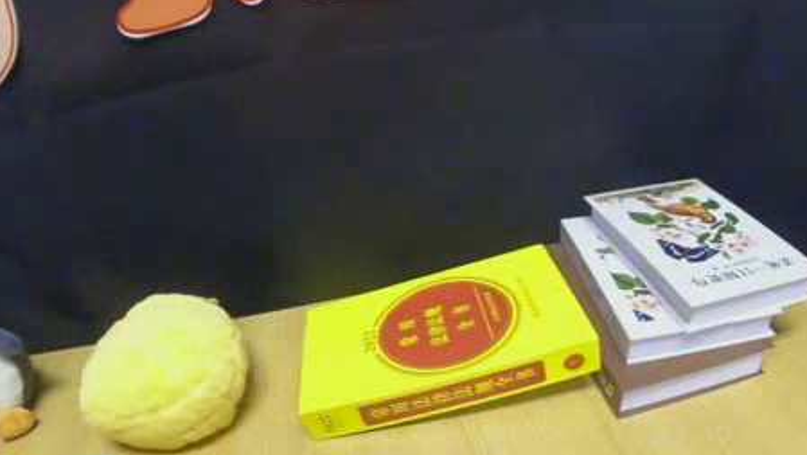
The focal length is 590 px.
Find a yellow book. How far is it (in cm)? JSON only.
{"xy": [475, 333], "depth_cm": 50.5}
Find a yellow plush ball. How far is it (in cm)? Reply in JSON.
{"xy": [164, 382], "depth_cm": 46.6}
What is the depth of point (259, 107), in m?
0.668
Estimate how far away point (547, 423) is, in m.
0.472
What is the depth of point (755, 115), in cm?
67.1
